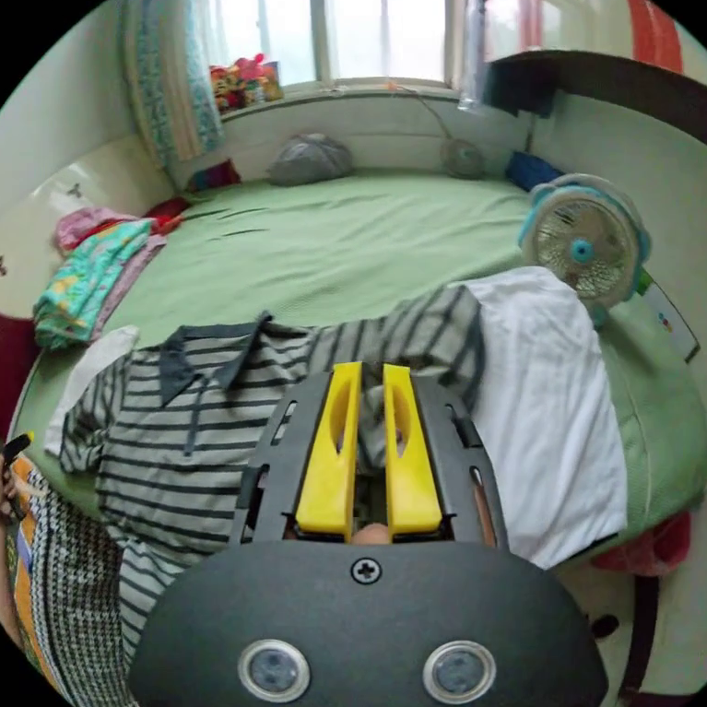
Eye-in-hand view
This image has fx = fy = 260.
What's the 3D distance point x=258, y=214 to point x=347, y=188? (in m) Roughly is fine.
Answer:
0.39 m
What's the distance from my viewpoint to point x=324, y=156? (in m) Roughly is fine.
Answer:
1.03 m
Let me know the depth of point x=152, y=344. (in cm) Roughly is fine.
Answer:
50 cm
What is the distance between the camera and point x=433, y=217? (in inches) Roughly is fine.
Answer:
29 in
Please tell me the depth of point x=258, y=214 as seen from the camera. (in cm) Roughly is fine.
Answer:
90 cm
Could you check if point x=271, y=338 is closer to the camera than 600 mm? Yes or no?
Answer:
yes
